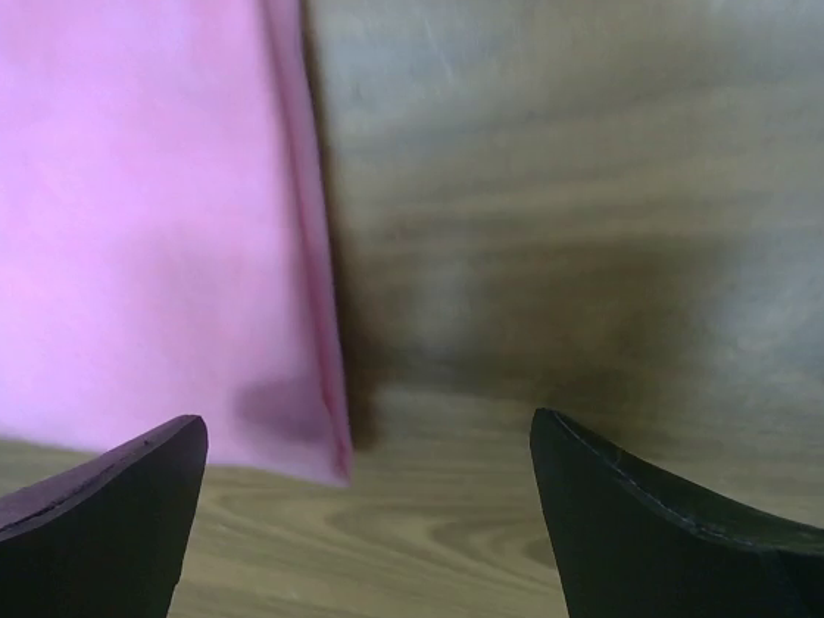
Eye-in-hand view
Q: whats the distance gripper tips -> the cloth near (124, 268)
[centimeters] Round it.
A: roughly 8 cm
